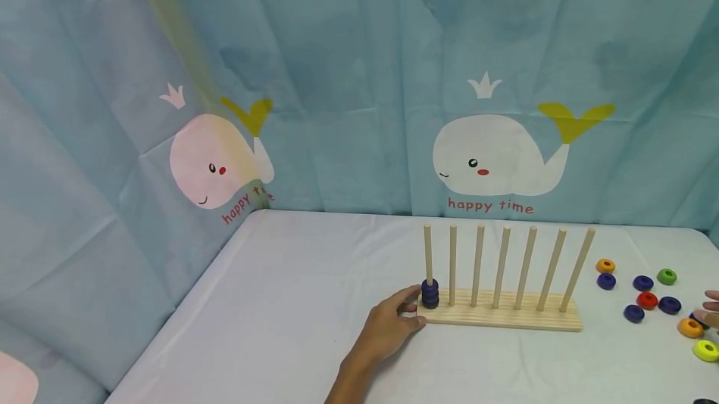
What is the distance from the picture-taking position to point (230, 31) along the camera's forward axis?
59.0 centimetres

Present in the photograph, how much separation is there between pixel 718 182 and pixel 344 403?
0.78 m

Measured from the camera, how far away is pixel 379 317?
53.6cm

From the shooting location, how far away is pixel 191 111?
692 millimetres

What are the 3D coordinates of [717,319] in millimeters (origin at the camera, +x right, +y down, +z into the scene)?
(517, 191, 456)

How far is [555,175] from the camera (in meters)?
0.64

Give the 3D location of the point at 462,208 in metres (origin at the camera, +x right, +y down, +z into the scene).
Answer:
(0.231, 0.017, 0.770)

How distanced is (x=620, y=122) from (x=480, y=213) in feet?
1.10

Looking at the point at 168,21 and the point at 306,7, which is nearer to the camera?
the point at 306,7

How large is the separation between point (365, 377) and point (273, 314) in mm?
237

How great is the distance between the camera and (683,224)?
67.0 centimetres

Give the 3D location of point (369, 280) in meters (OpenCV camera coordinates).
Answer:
(0.020, 0.166, 0.684)

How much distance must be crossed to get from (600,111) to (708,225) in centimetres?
41.1

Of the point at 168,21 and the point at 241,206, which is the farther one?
the point at 241,206

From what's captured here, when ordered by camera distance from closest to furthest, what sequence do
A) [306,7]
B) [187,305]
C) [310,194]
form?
[306,7] → [187,305] → [310,194]

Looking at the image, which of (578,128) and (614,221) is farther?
(614,221)

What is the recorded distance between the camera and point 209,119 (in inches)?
28.94

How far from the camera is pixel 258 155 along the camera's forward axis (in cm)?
77.3

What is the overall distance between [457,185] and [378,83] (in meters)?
0.28

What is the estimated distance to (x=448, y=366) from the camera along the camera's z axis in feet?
1.72

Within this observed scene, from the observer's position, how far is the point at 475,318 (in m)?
0.57

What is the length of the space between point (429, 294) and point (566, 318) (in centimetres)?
22.5

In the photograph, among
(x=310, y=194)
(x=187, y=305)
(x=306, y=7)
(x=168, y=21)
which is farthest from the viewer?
(x=310, y=194)
